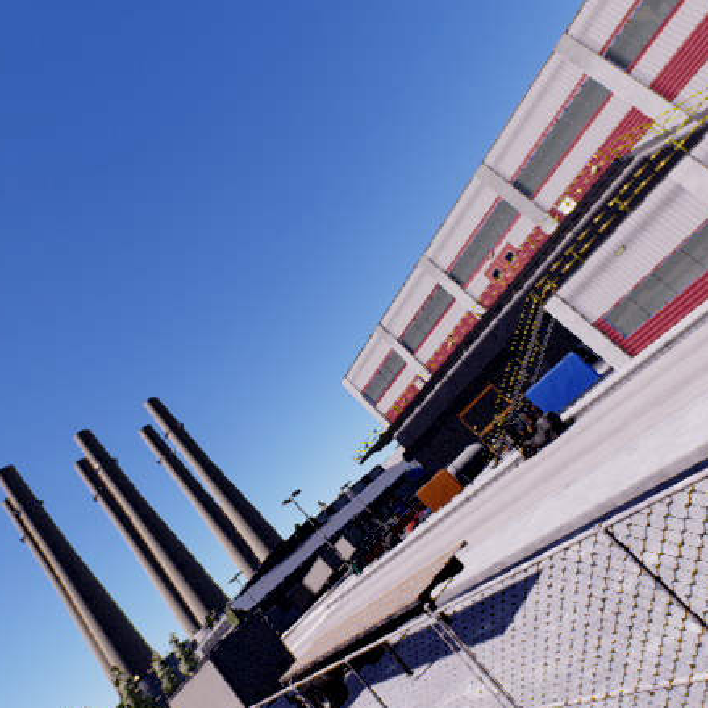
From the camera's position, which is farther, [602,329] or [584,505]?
[602,329]

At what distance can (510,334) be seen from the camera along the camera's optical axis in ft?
129

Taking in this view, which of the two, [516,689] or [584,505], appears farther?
[584,505]

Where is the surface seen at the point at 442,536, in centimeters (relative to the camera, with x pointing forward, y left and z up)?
(2834, -483, -1012)

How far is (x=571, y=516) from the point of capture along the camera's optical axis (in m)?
11.9

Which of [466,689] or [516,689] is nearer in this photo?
[516,689]

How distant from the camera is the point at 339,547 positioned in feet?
238

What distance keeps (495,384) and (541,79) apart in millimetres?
20904

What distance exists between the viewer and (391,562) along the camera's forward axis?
38786 mm

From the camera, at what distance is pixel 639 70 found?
1171 inches

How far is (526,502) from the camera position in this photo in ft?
61.1

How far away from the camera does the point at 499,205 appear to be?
1455 inches

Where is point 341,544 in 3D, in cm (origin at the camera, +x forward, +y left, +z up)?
(7193, 192, -2722)

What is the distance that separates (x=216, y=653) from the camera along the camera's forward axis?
19.3m

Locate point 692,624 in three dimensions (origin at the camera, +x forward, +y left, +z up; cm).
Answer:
(627, -400, -323)

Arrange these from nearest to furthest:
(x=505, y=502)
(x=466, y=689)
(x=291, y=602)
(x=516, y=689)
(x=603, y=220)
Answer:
(x=516, y=689) < (x=466, y=689) < (x=505, y=502) < (x=603, y=220) < (x=291, y=602)

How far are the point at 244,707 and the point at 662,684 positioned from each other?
2009 centimetres

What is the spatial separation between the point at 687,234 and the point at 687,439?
17.2m

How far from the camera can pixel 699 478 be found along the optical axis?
2785 mm

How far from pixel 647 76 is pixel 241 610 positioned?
7530 cm

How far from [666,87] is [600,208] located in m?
6.58

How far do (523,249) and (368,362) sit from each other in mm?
18201

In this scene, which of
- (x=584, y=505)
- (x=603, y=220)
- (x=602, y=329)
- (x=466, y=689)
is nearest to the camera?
(x=466, y=689)
